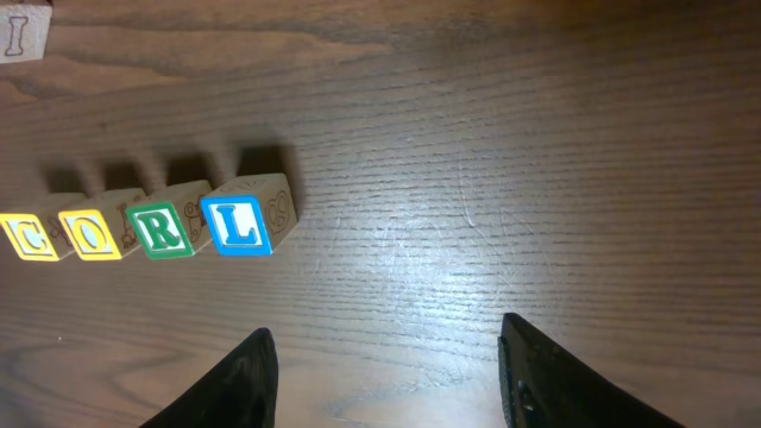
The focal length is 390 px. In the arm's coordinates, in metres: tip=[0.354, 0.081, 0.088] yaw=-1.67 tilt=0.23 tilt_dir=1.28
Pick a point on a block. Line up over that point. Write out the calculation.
Block: pixel (250, 213)
Spot straight below the gripper: (425, 208)
Gap right in the image ~ -0.075 m
Gap up in the image ~ 0.004 m
Image right, in the arm's axes = (cos(yaw), sin(yaw)) = (cos(-1.67), sin(-1.67)) = (-0.099, -0.995)
Image up, in the arm's axes = (-sin(yaw), cos(yaw)) = (0.995, -0.099)
Move = gap right * image right + gap up * image up = -0.075 * (-0.099, -0.995) + 0.004 * (0.995, -0.099) = (0.011, 0.074) m
New position = tip + move = (0.354, 0.081) + (0.011, 0.074) = (0.365, 0.155) m
Distance to move = sqrt(0.011**2 + 0.074**2) = 0.075 m
Lined up before the move (within 0.02 m)? 0.075 >= 0.02, so no
